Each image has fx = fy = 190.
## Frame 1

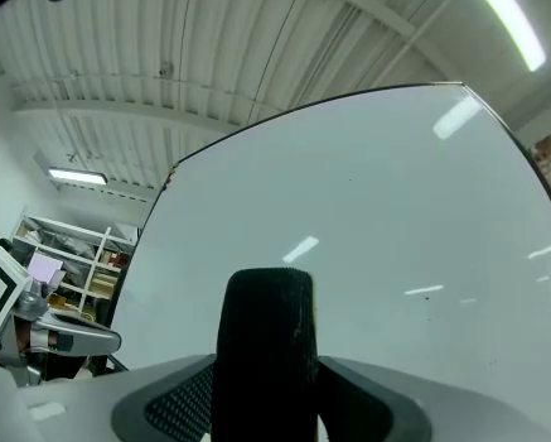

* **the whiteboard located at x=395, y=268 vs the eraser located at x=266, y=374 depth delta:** 0.17 metres
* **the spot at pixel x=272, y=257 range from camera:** 0.35 metres
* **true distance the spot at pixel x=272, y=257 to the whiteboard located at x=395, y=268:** 0.21 metres
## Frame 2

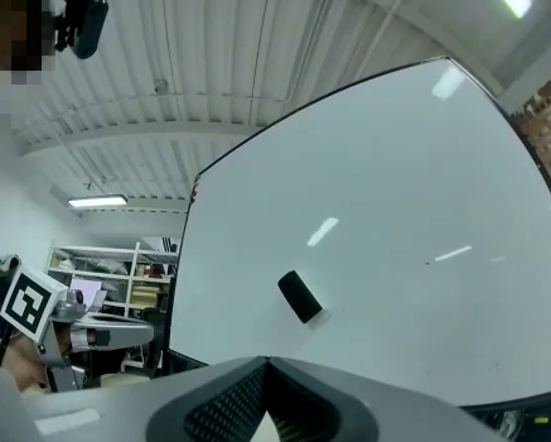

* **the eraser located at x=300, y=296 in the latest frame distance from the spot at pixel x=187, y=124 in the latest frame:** 2.47 metres
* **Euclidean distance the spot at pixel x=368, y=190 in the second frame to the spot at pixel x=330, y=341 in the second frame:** 0.34 metres
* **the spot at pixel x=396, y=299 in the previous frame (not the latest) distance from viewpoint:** 0.22 metres
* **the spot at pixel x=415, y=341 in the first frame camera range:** 0.18 metres
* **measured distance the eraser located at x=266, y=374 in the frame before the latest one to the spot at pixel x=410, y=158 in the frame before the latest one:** 0.45 metres
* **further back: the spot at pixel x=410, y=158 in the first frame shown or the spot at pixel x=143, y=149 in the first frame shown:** the spot at pixel x=143, y=149 in the first frame shown
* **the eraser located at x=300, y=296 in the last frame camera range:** 0.36 metres
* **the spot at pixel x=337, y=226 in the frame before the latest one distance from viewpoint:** 0.33 metres
